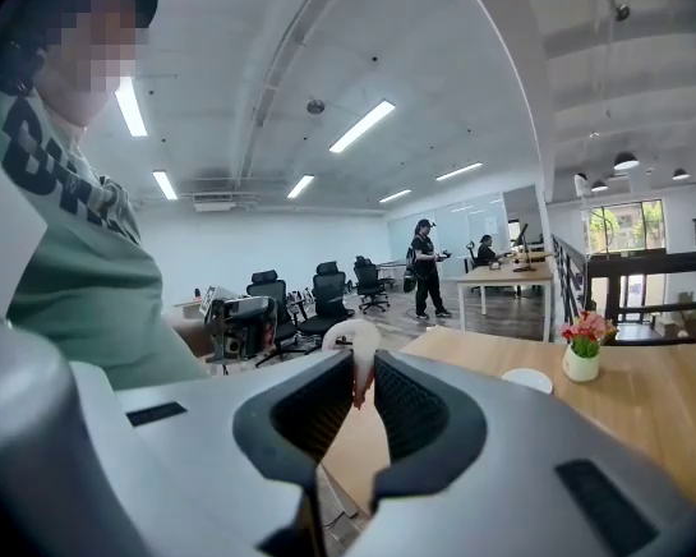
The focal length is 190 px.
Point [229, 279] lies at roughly 456 centimetres from the camera.
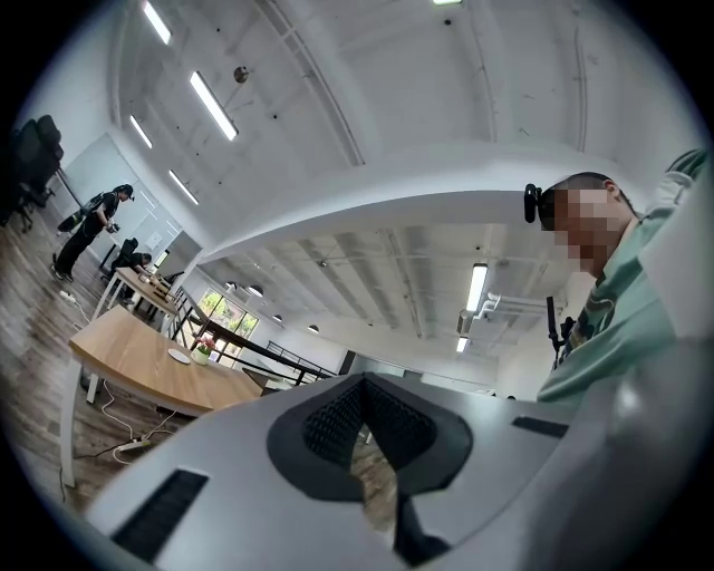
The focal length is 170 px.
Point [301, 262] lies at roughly 535 centimetres from the camera.
